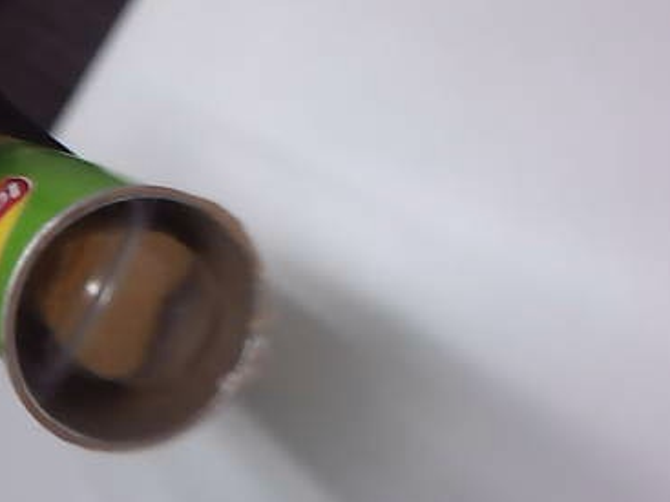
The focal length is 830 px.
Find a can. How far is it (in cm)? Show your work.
Pixel: (110, 287)
Opposite edges: (20, 398), (101, 167)
Span in pixels = √((101 - 20)² + (398 - 167)²) = 245 px
True span ≈ 6.4 cm
Distance from the camera = focal length × true span / span in pixels = 830 × 6.4 / 245 = 21.7 cm
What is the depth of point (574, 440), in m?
0.24
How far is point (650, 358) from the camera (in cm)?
24.0
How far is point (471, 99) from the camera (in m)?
0.34
